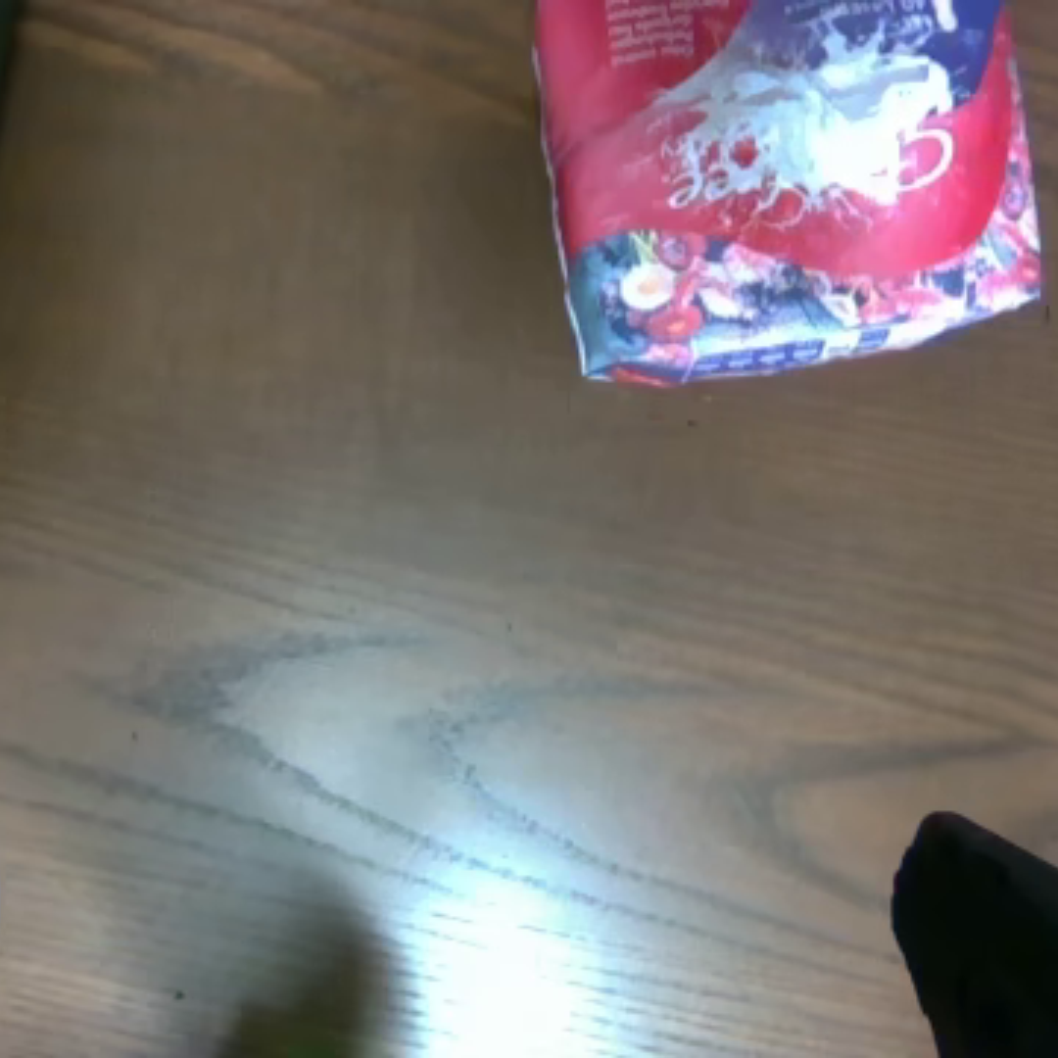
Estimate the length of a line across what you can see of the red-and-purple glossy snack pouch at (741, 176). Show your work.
True span ≈ 13.5 cm
Edges: (555, 198), (1028, 143)
Span in pixels = √((1028 − 555)² + (198 − 143)²) = 476 px
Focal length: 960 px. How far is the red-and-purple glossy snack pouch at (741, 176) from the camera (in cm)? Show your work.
Distance from the camera = focal length × true span / span in pixels = 960 × 13.5 / 476 = 27.2 cm
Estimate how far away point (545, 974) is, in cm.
34.5
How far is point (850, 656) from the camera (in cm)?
33.1
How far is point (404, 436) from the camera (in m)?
0.336
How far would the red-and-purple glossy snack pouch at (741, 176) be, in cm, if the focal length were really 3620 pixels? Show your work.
Distance from the camera = focal length × true span / span in pixels = 3620 × 13.5 / 476 = 102.7 cm
